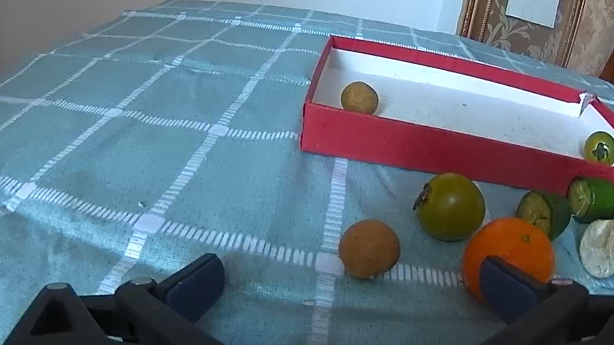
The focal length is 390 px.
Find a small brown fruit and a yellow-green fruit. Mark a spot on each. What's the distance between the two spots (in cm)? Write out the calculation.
Small brown fruit: at (369, 244), depth ≈ 16.3 cm
Yellow-green fruit: at (450, 202), depth ≈ 18.8 cm
Gap in the image plane ≈ 4.4 cm
Depth gap = 18.8 - 16.3 = 2.5 cm
Straight-line distance = √(gap in the image plane² + depth gap²) = √(4.4² + 2.5²) = 5.1 cm
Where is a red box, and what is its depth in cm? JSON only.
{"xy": [473, 120], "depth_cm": 34.7}
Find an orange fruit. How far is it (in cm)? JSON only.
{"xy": [514, 239], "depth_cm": 15.8}
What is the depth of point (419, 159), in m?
0.25
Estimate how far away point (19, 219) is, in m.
0.15
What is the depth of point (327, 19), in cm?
63.4
